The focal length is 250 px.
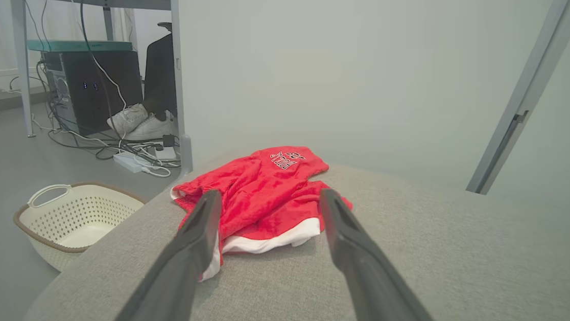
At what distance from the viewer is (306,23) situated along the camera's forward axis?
27.40 inches

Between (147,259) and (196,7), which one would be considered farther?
(196,7)

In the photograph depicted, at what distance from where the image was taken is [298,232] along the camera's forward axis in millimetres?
251

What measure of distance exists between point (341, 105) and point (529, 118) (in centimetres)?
48.1

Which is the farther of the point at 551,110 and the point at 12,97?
the point at 12,97

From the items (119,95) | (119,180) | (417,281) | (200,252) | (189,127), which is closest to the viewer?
(200,252)

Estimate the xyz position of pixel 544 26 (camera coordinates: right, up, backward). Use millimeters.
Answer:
(593, 308, -572)

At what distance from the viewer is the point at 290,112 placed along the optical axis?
0.793 metres

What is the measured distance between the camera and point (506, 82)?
63.0cm

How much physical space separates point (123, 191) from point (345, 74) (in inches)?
28.70

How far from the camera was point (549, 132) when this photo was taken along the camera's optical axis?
25.30 inches

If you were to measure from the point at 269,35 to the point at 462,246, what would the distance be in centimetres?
68.2

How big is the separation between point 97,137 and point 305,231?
166.9 cm

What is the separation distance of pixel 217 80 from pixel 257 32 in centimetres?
19.5

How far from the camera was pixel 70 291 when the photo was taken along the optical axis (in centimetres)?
21.5

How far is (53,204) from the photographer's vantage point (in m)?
0.671

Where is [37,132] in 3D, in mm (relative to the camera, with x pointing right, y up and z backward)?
(-1478, 172, -1389)

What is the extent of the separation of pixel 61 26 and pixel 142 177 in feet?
4.088

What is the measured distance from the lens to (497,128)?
668mm

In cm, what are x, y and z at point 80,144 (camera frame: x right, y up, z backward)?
(-114.4, 9.1, -133.7)

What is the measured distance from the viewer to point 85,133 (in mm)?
1437

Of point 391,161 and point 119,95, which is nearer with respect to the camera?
point 391,161

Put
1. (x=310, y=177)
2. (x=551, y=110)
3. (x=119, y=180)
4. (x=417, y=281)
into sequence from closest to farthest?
(x=417, y=281) < (x=310, y=177) < (x=551, y=110) < (x=119, y=180)
